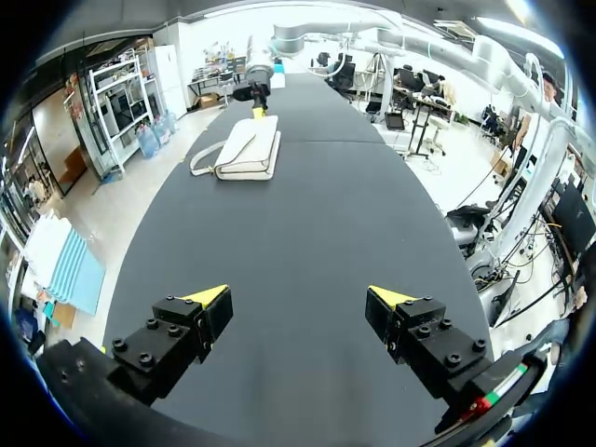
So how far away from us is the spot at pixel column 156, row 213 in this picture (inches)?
15.1in

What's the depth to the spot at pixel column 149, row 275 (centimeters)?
27.8cm

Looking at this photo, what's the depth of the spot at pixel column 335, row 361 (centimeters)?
20.0cm

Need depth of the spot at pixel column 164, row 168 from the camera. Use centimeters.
213.4cm

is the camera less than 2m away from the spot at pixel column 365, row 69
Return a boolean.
false

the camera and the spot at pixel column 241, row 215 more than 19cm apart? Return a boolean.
true

